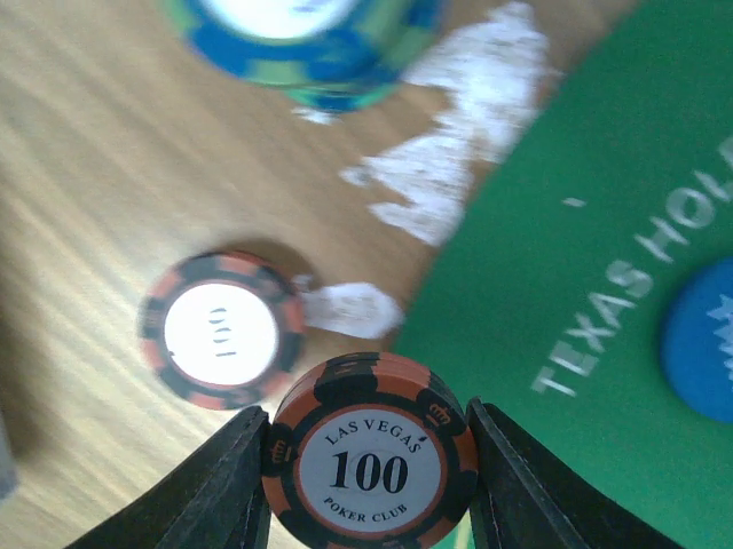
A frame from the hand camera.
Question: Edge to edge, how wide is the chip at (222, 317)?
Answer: About 40 mm.

